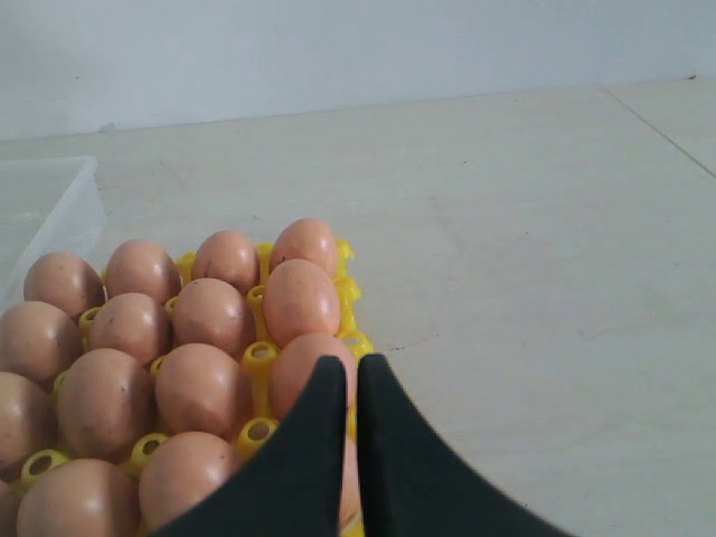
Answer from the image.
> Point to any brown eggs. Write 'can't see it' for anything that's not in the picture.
x=207, y=386
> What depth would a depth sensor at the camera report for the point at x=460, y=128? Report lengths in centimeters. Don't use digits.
sixty-two centimetres
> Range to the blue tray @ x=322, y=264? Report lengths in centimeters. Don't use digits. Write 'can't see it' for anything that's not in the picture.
can't see it
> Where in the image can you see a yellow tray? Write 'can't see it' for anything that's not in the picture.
x=258, y=356
